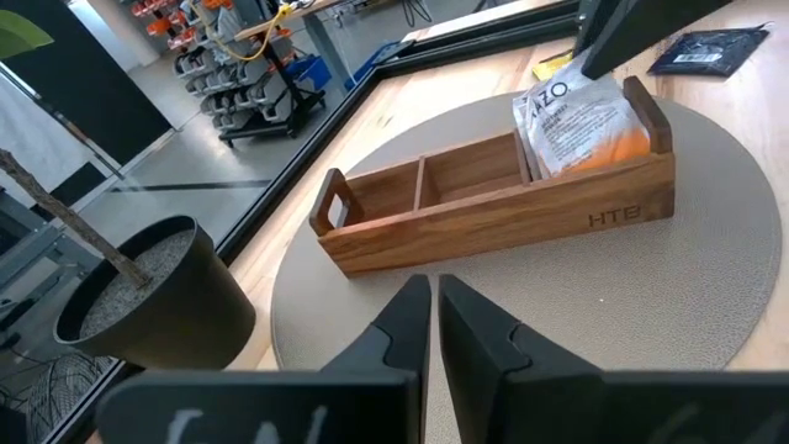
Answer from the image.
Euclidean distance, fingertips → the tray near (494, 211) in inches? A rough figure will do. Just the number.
7
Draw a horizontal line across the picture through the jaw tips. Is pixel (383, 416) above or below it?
below
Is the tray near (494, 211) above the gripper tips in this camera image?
yes
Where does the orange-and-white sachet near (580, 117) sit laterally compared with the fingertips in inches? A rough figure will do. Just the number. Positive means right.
+4
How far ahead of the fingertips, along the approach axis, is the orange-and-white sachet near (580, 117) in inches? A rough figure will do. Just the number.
6
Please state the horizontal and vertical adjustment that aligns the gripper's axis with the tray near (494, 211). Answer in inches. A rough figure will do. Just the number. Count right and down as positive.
(+2, +1)
